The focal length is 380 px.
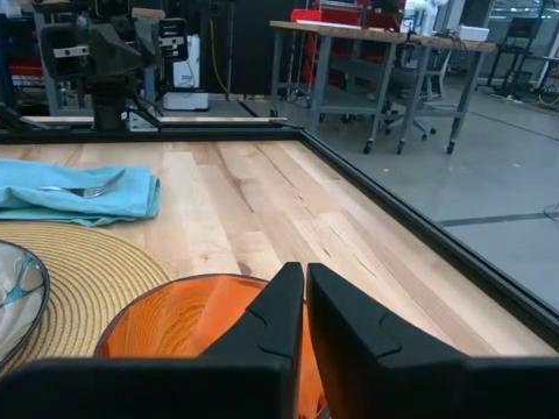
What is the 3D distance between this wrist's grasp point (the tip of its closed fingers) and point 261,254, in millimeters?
291

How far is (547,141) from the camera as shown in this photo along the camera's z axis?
448.5 cm

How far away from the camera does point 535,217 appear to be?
8.503 ft

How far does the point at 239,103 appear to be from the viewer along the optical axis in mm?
4539

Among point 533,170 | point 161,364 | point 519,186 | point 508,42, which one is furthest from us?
point 508,42

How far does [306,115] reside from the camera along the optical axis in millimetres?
3945

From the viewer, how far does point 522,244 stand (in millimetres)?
2222

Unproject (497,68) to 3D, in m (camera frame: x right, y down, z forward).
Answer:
(3.324, -2.158, 5.849)

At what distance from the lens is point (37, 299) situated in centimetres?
27.4

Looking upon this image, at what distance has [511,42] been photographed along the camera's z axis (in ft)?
17.947

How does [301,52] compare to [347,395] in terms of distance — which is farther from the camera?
[301,52]

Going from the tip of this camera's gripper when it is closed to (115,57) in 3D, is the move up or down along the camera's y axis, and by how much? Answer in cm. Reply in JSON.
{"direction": "up", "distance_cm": 20.4}

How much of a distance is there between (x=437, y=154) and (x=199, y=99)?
247.1cm

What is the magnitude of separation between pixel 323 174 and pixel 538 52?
627.9cm

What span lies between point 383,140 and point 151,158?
143.17 inches

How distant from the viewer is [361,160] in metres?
3.327

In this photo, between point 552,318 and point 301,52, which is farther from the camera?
point 301,52

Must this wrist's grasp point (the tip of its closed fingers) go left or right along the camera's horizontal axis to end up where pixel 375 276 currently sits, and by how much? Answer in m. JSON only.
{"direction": "right", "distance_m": 0.090}

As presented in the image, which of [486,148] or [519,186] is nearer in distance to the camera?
[519,186]

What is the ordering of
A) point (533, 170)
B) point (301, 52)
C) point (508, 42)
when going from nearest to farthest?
point (533, 170), point (301, 52), point (508, 42)

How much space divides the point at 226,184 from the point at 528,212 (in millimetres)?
2772

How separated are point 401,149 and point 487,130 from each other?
5.918 ft

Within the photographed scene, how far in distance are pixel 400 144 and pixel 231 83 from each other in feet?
7.046

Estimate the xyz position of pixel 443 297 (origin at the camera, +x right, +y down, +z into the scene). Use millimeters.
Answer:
(157, 84, 366)

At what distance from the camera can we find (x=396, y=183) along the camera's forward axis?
2898mm

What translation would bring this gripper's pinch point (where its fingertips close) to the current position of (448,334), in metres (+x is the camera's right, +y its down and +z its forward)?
(0.136, 0.086, 0.211)

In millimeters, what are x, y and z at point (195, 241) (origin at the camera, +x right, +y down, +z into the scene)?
(-92, 35, 406)
